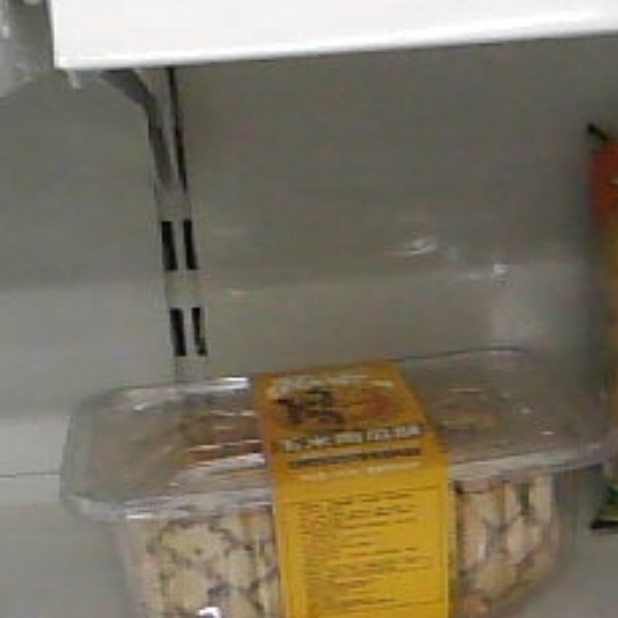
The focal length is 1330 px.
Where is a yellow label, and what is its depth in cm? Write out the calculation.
Position in the image: (349, 443)
Edges: (275, 515), (449, 491)
Apparent size = sqrt((449 - 275)^2 + (515 - 491)^2) = 176 px
True size ≈ 7.2 cm
Depth = focal length * true size / apparent size = 1330 * 7.2 / 176 = 54.4 cm
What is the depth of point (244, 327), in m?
0.74
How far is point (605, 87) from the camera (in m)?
0.70
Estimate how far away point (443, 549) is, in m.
0.56
